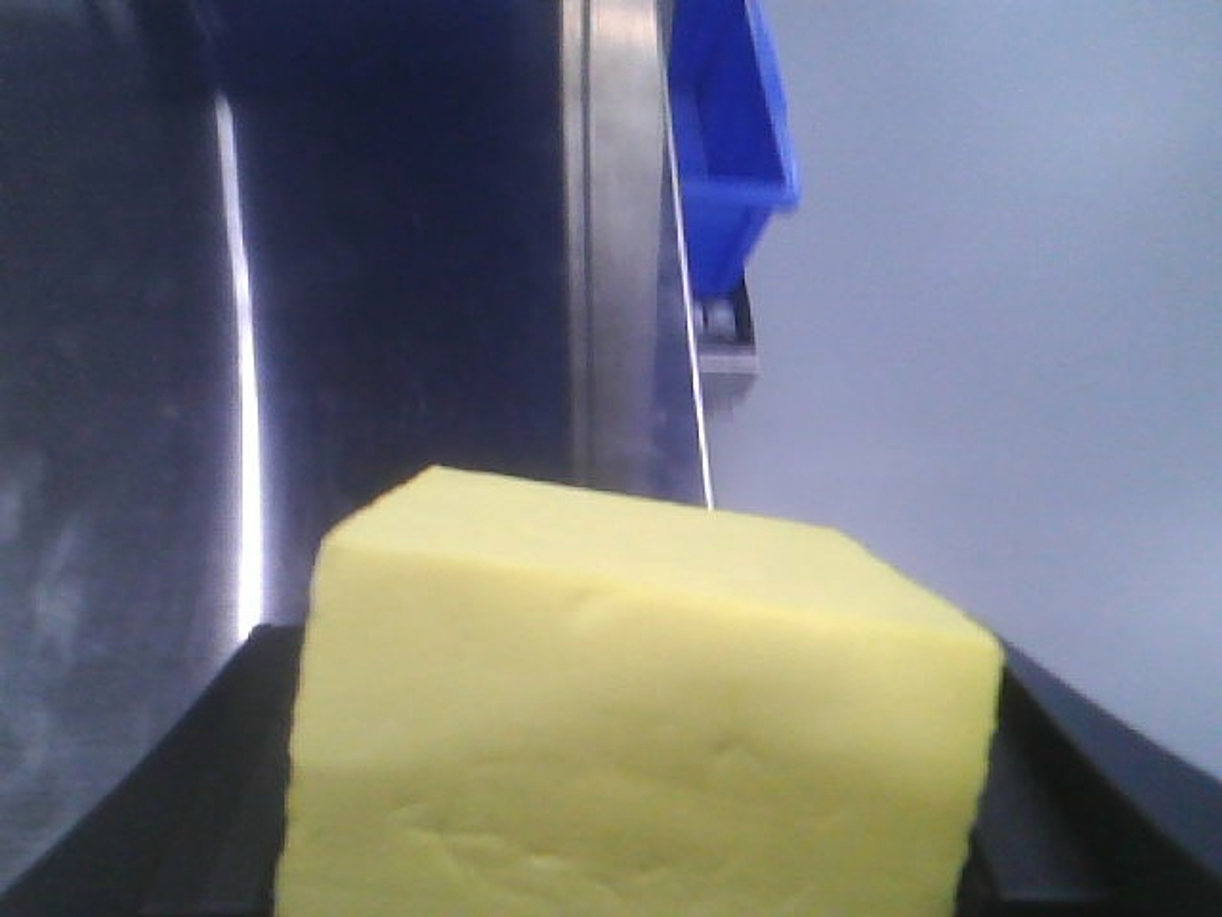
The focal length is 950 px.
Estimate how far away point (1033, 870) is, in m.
0.08
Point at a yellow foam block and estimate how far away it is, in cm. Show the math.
Pixel: (631, 669)
Endpoints: (298, 694), (997, 694)
Span in the image = 997 − 298 = 699 px
Real span ≈ 5.7 cm
Depth = focal length × real span / span in the image = 950 × 5.7 / 699 = 7.7 cm
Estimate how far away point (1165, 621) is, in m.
1.19
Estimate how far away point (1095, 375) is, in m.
1.33
